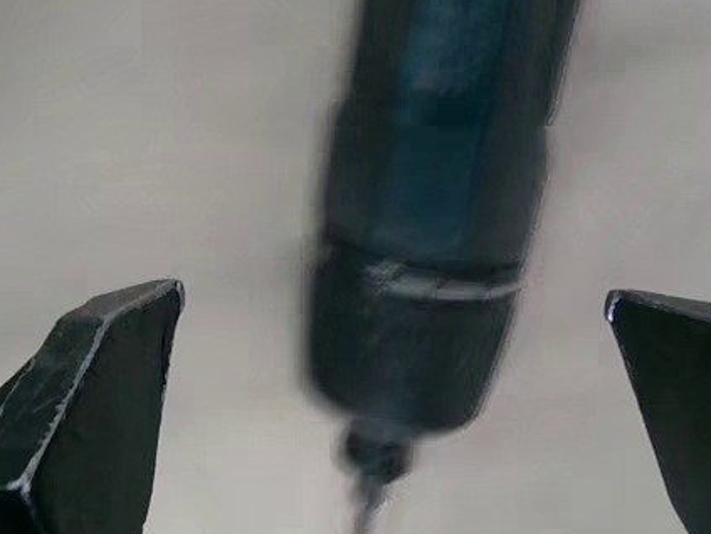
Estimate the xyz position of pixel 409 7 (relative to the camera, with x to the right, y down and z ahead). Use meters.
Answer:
(0.008, -0.040, 0.100)

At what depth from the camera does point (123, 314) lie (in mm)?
81

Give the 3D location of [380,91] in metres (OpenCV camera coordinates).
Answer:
(0.004, -0.028, 0.103)

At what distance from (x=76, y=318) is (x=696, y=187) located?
0.378 ft

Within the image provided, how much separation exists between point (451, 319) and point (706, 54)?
0.235 feet

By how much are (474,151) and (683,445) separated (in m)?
0.050

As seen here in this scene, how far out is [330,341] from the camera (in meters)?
0.119

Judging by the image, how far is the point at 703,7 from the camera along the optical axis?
0.392ft

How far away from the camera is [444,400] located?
0.382 ft

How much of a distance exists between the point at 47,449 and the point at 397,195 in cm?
6.2

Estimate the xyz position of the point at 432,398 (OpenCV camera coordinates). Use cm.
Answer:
(1.3, 2.3, 11.6)

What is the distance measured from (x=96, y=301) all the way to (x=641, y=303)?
7.8 cm

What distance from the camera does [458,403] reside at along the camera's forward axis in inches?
4.64

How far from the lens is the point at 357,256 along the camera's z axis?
11.0 centimetres

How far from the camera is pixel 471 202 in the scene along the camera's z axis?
0.343 ft

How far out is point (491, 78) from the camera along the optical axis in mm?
100

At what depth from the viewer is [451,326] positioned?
0.111 meters
